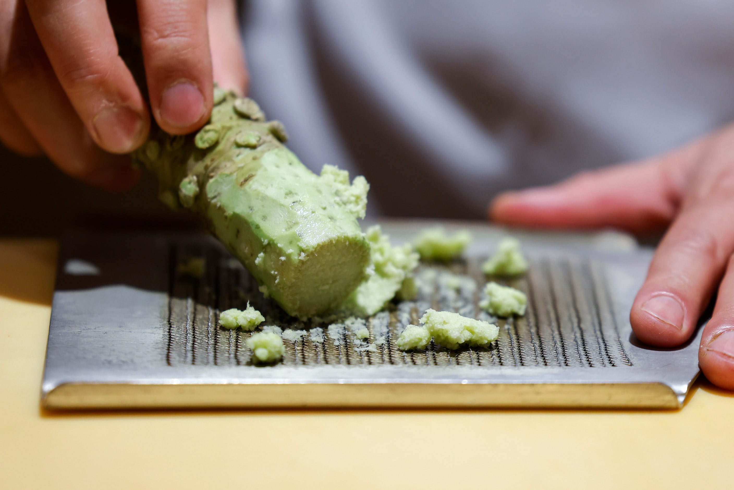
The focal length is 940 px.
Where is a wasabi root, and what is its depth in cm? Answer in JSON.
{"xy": [267, 204], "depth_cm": 20.9}
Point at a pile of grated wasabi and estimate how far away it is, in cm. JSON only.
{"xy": [448, 331], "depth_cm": 20.6}
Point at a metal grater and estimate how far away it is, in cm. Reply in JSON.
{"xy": [213, 366], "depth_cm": 19.4}
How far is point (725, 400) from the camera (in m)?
0.202
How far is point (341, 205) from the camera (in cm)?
21.6
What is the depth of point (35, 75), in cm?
22.8
